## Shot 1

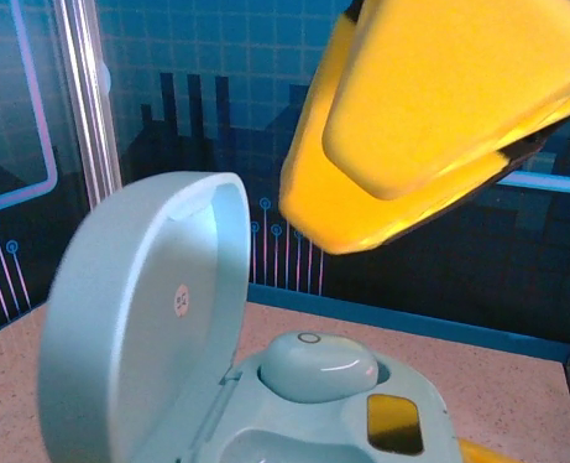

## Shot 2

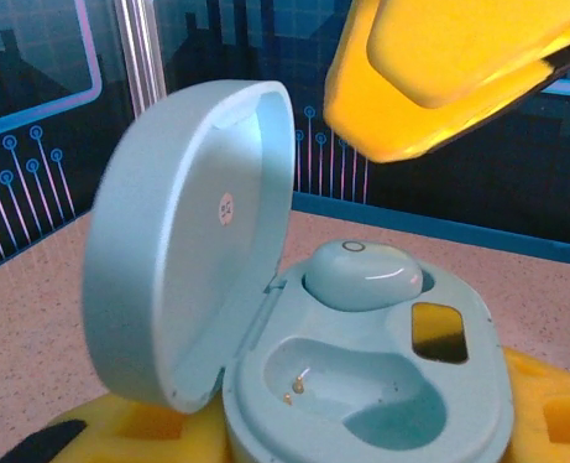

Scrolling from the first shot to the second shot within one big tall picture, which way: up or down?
down
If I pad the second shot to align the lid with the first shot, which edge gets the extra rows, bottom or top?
top
